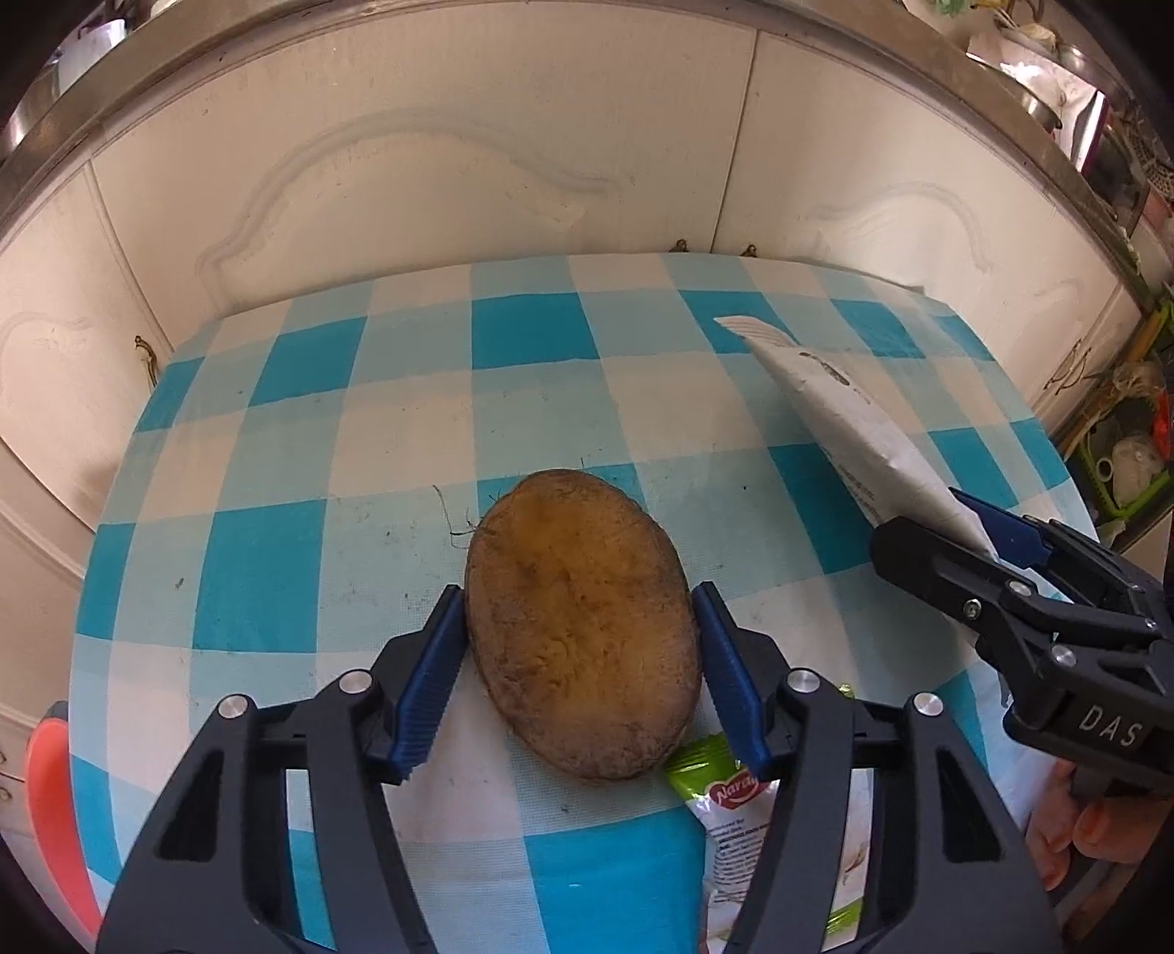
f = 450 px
Does a 0.024 m opening suffice to grasp the brown oval potato across its width?
1: Yes
2: No
Answer: 2
Which lies at a shorter distance from the camera: the packet at (731, 803) or the blue-and-white checked cloth?
1: the blue-and-white checked cloth
2: the packet
Answer: 2
Range to the brown oval potato?
1: 0.112 m
2: 0.229 m
3: 0.160 m
4: 0.078 m
Answer: 1
